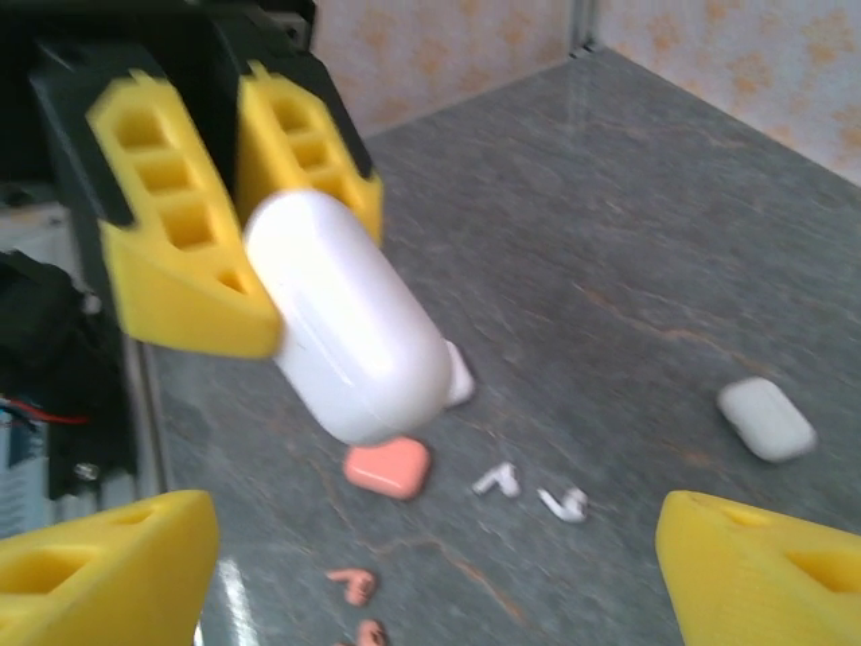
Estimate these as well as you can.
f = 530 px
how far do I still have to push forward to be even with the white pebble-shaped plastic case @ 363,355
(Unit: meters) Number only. 0.025
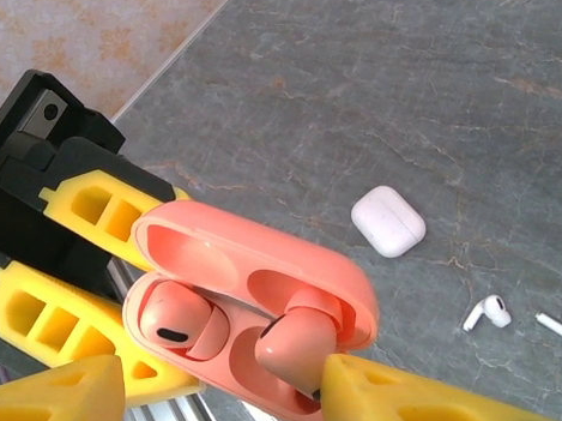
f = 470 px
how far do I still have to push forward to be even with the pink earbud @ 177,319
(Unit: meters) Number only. 0.018
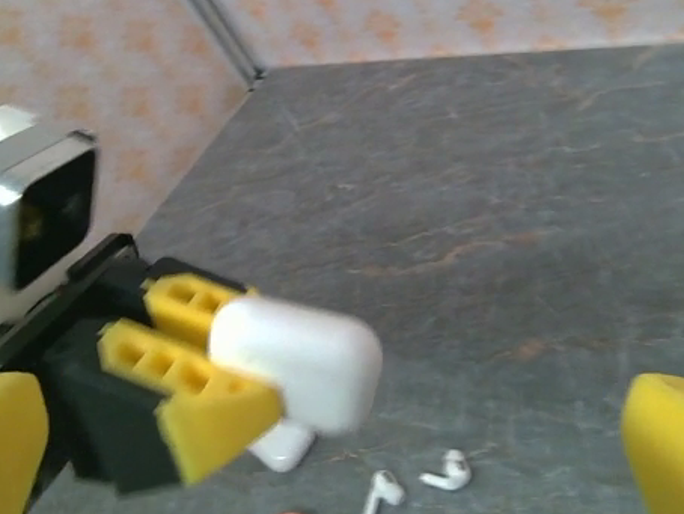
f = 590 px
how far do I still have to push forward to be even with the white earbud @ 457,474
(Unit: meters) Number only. 0.184
